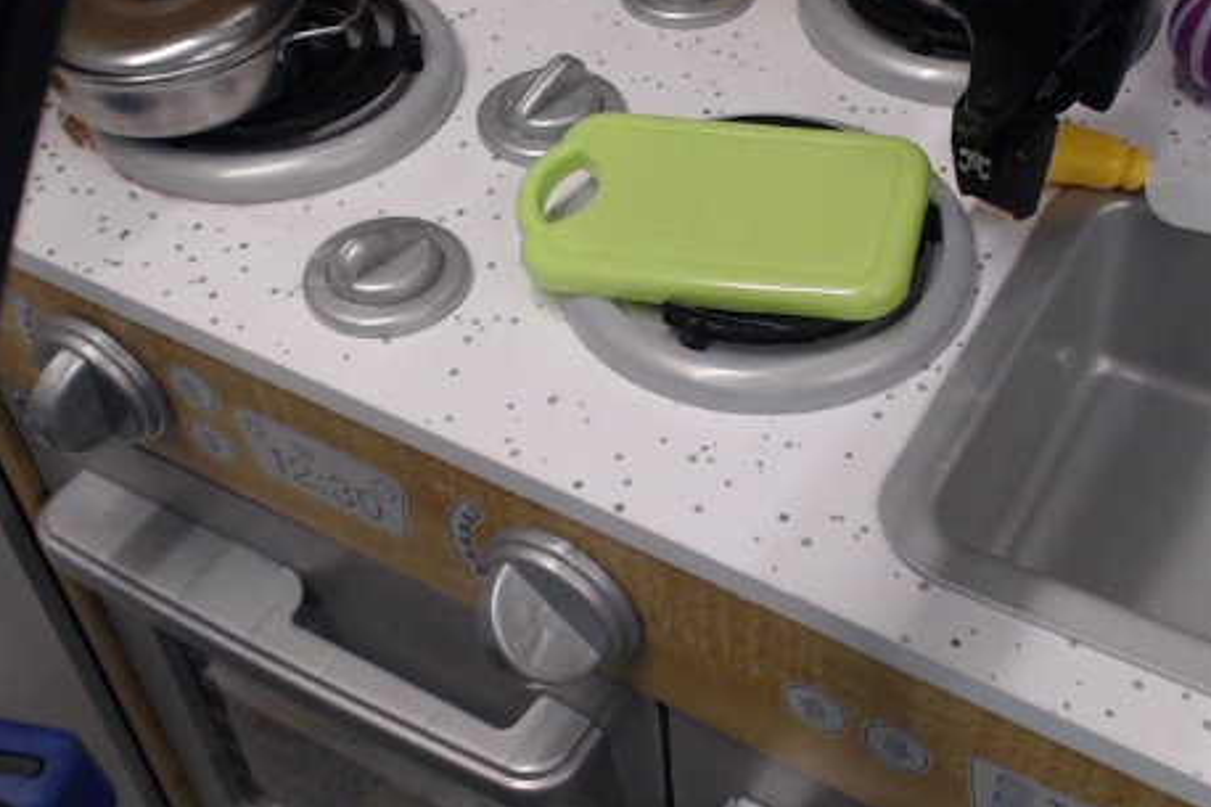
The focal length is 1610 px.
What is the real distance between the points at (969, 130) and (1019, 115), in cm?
1.7
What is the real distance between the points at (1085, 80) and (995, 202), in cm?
5.8
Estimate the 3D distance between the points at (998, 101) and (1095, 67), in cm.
8.7
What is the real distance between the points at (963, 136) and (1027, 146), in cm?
2.2
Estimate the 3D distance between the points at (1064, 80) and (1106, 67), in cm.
2.0
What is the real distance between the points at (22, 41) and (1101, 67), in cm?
42.2
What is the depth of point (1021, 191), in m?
0.498
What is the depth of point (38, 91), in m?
0.169
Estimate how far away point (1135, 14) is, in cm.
50.9
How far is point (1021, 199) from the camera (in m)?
0.503
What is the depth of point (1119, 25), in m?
0.514
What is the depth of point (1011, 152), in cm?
48.3
